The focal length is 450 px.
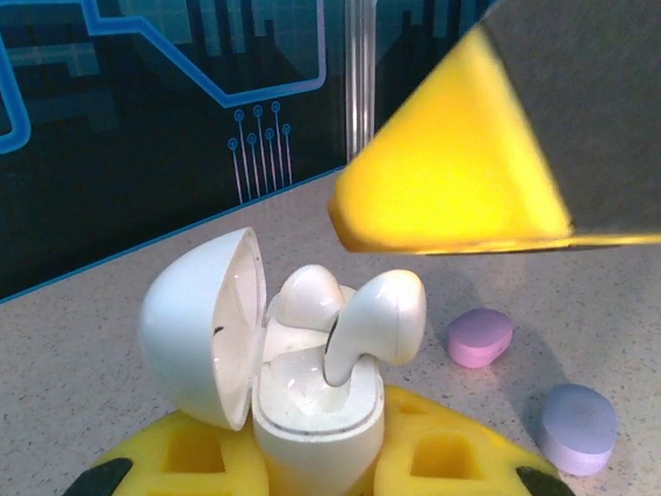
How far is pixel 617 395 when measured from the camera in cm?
33.0

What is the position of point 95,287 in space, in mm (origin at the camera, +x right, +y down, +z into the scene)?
(-257, 43, 485)

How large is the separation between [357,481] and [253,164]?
2.250 ft

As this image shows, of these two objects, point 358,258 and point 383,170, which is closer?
point 383,170

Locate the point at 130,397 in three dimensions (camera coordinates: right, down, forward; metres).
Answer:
(-0.153, 0.115, 0.339)

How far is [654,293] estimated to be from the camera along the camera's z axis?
1.456 ft

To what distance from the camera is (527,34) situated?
0.212ft

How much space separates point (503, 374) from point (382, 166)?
0.319 meters

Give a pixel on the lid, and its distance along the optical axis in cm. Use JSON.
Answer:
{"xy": [201, 325], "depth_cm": 5.9}

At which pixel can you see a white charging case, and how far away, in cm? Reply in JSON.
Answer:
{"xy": [317, 424], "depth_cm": 5.9}

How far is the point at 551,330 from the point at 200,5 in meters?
0.560

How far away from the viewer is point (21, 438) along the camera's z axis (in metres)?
0.307

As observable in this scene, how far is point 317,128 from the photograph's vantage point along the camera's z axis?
0.803 meters

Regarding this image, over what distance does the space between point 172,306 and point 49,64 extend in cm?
53.4

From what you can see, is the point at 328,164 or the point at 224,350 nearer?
the point at 224,350

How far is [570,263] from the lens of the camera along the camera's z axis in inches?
19.73

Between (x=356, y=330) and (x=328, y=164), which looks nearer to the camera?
(x=356, y=330)

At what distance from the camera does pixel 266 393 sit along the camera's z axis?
65mm

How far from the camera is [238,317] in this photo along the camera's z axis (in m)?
0.076
